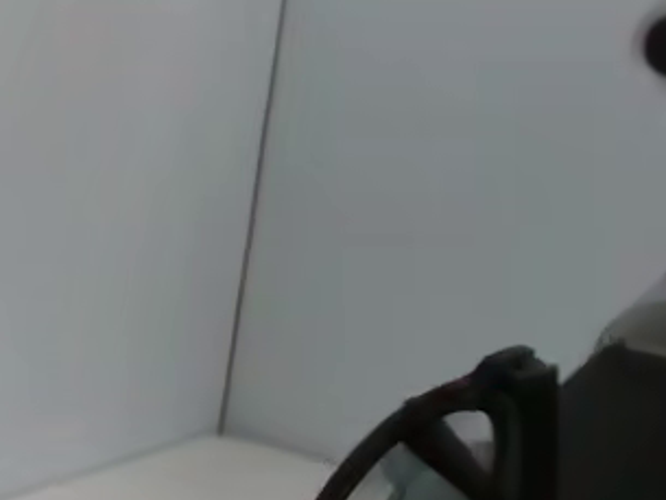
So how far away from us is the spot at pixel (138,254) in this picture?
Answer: about 80.2 cm
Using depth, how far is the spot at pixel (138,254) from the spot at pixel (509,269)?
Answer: about 24.5 cm
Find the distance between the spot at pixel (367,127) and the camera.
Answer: about 91.1 cm
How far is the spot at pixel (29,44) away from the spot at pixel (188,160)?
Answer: about 18.9 cm
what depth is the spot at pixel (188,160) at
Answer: about 84.1 cm
